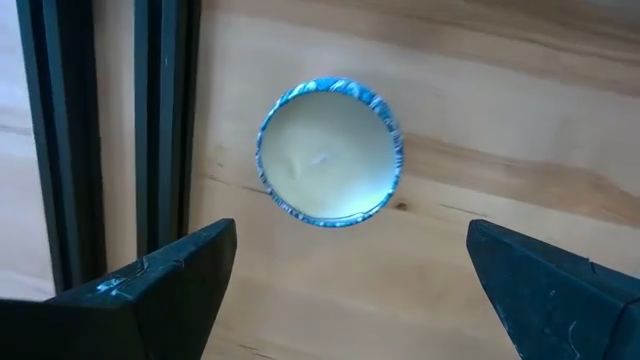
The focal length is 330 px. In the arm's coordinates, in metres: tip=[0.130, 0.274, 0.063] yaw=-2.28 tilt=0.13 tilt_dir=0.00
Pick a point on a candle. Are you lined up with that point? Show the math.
Candle: pixel (328, 151)
Spot straight below the gripper: (352, 212)
Offset right in the picture ≈ -0.010 m
Offset up in the picture ≈ 0.026 m
Picture right, in the arm's axes = (cos(yaw), sin(yaw)) = (cos(-2.28), sin(-2.28)) = (-0.651, -0.759)
Picture up, in the arm's axes = (-sin(yaw), cos(yaw)) = (0.759, -0.651)
Move = offset right × picture right + offset up × picture up = -0.010 × (-0.651, -0.759) + 0.026 × (0.759, -0.651) = (0.026, -0.009) m
Goal = tip + move = (0.130, 0.274) + (0.026, -0.009) = (0.156, 0.265) m
Length of the move = √(0.026² + (-0.009)²) = 0.028 m
Lined up (within 0.02 m)? 0.028 ≥ 0.02, so no
